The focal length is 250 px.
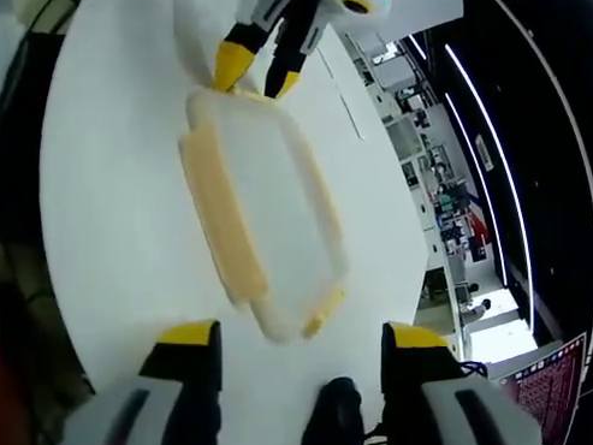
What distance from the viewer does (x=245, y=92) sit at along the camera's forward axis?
21.6 cm

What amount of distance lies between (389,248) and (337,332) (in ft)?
0.921

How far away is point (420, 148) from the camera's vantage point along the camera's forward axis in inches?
84.41

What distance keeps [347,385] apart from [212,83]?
0.963 feet

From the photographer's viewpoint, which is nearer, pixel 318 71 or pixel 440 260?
pixel 318 71

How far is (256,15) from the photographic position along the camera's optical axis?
145mm

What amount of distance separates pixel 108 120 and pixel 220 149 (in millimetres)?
77

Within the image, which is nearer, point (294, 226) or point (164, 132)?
point (164, 132)

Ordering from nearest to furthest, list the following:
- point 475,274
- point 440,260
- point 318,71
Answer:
1. point 318,71
2. point 440,260
3. point 475,274

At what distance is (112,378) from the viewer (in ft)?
0.243

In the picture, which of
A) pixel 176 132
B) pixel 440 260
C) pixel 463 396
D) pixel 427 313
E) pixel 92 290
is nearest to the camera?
pixel 463 396

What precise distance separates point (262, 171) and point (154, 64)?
0.129 m

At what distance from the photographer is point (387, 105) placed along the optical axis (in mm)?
2300

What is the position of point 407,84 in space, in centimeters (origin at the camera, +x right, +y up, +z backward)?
(123.7, 153.7, -233.3)

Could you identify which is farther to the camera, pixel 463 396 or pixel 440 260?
pixel 440 260

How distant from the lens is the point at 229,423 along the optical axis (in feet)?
0.360

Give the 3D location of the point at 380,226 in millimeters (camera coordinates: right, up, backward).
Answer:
(160, -9, -464)

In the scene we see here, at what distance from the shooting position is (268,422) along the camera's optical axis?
131 mm

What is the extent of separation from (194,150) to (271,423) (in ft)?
0.624

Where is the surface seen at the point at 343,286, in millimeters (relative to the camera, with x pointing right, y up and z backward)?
(52, -71, -271)

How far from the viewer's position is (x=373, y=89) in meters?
2.354

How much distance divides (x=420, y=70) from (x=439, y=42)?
0.864m

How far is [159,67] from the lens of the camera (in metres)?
0.143
